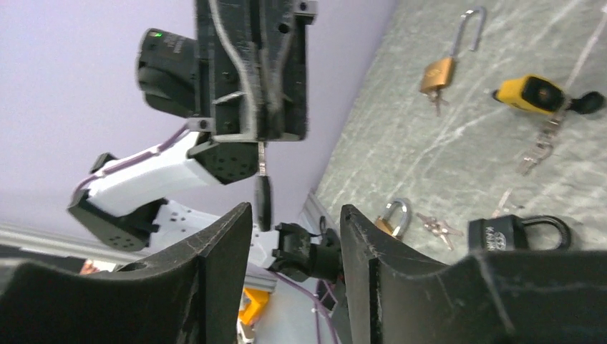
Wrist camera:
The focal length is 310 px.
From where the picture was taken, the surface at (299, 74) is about 20.4 cm away.
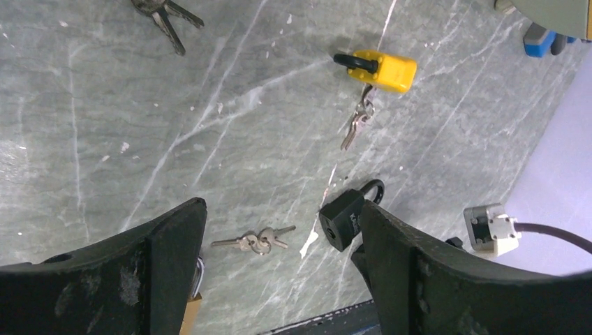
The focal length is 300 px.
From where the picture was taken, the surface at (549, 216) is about 67.7 cm away.
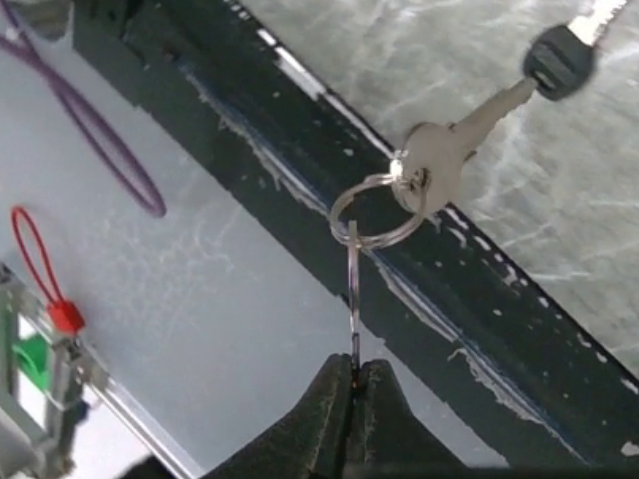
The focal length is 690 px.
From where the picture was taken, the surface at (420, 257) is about 38.1 cm away.
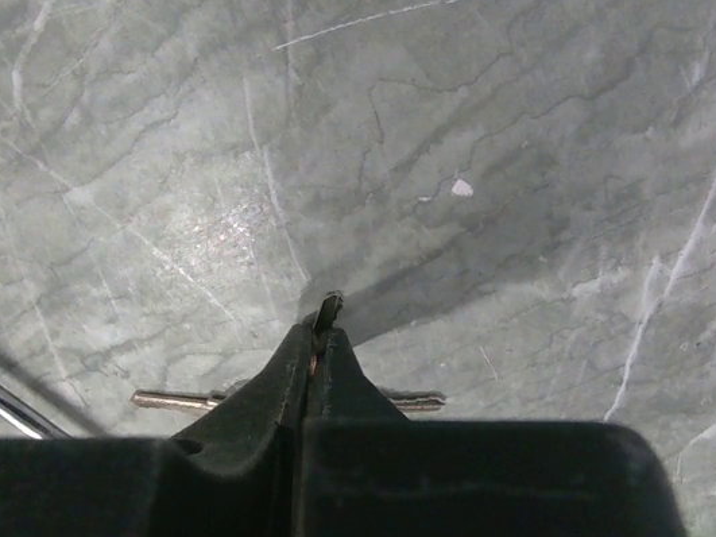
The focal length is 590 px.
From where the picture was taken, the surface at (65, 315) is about 15.2 cm away.
